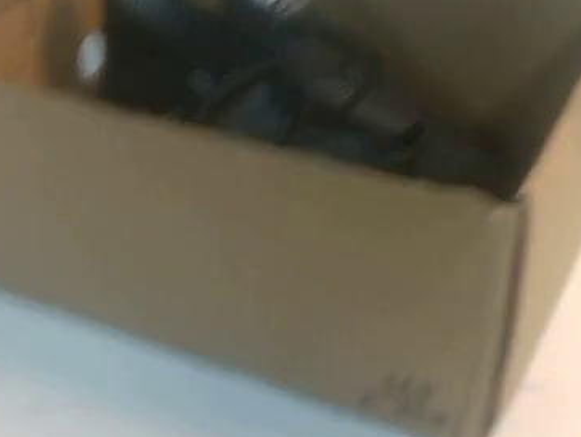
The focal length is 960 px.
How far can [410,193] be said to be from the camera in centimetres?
34.1

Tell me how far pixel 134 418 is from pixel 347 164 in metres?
0.159

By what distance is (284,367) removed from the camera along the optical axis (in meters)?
0.422

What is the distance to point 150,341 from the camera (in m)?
0.446

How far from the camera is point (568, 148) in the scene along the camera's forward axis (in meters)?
0.371

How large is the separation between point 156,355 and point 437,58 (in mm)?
231

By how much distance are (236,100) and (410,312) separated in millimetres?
153

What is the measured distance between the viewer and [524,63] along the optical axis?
518 millimetres

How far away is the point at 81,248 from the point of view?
445mm

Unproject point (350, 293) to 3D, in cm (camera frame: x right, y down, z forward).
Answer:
(2.4, 3.0, 39.0)

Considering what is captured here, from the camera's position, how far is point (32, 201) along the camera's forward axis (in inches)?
17.43

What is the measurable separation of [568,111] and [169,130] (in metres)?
0.152

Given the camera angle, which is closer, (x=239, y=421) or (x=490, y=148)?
(x=239, y=421)

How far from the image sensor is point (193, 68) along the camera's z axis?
1.665ft

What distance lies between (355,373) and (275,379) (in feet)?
0.130

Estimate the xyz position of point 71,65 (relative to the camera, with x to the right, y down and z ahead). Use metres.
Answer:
(-0.127, -0.089, 0.567)

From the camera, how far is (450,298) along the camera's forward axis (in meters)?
0.364

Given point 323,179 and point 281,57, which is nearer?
point 323,179

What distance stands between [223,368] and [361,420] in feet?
0.221

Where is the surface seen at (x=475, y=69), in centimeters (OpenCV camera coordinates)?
(10.2, -8.2, 53.3)
